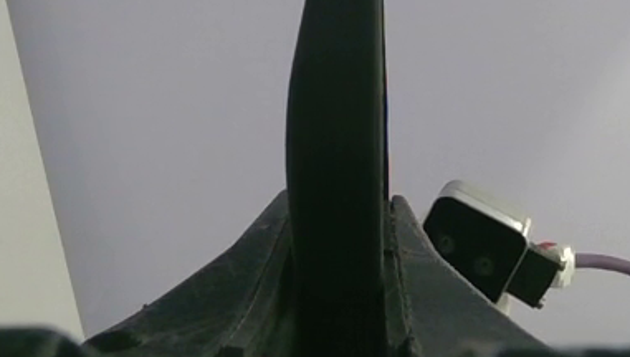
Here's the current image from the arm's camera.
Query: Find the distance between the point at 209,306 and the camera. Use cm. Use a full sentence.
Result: The camera sees the point at 209,306 at a depth of 8.9 centimeters.
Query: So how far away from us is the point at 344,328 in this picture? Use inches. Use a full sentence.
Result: The depth of the point at 344,328 is 3.6 inches.
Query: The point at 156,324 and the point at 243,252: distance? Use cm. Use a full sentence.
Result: The point at 243,252 lies at a distance from the point at 156,324 of about 2.7 centimeters.
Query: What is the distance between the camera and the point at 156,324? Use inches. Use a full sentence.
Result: The point at 156,324 lies at roughly 3.2 inches from the camera.
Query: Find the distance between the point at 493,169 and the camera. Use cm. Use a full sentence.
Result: From the lens, the point at 493,169 is about 82.8 centimeters away.
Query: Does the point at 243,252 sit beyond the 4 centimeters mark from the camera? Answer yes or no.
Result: Yes
